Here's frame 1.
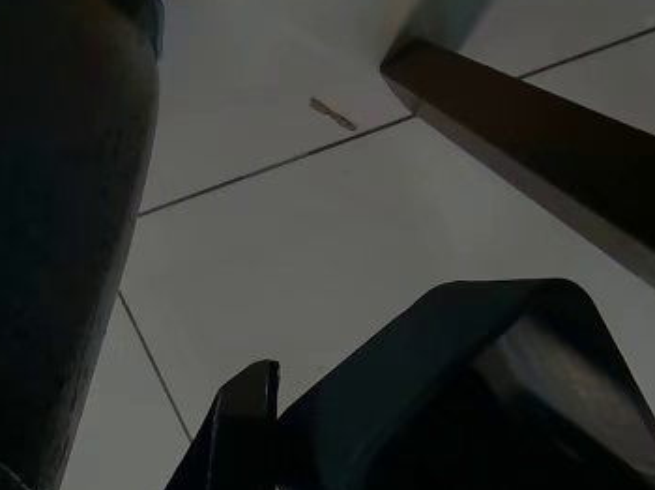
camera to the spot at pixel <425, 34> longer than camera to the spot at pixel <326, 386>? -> yes
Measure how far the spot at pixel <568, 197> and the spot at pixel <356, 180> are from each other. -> 30.9 cm
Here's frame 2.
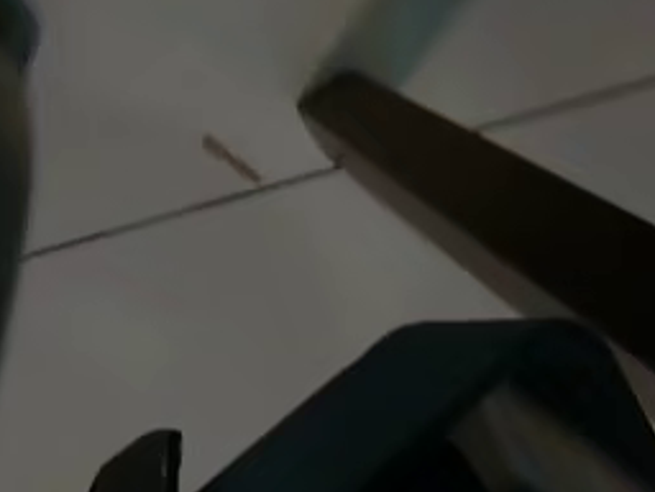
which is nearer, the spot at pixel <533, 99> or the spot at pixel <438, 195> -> the spot at pixel <438, 195>
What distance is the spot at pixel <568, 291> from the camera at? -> 36.4 cm
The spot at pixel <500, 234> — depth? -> 41.2 cm
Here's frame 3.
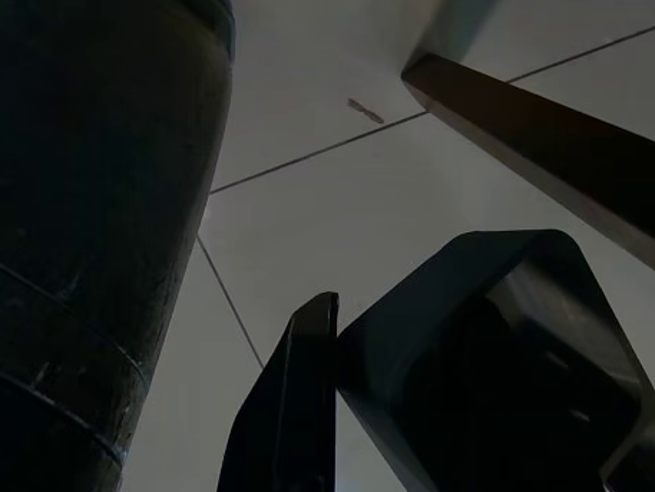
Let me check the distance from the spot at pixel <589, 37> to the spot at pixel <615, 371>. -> 59.0 cm
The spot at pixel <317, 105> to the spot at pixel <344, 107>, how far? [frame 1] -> 2.3 cm
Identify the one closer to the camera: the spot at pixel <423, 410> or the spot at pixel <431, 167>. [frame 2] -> the spot at pixel <423, 410>
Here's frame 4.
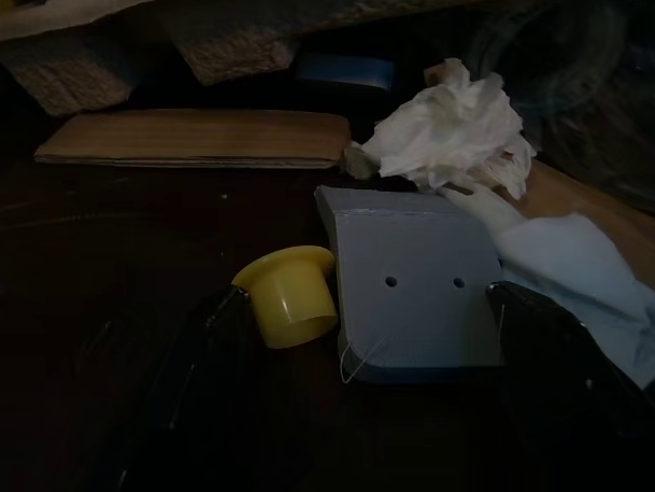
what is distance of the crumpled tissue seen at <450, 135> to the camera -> 16.0 cm
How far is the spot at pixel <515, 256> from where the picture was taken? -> 12.5 cm
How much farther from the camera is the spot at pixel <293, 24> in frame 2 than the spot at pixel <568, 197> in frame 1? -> 27.8 cm
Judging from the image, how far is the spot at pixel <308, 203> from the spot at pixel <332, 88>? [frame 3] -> 12.5 cm
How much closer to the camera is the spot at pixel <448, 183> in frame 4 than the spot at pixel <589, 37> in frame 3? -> 43.0 cm
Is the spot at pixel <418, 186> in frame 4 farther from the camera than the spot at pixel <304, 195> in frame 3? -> no
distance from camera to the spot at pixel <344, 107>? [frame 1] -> 60.5 cm
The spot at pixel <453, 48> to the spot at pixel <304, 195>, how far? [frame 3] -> 21.7 cm
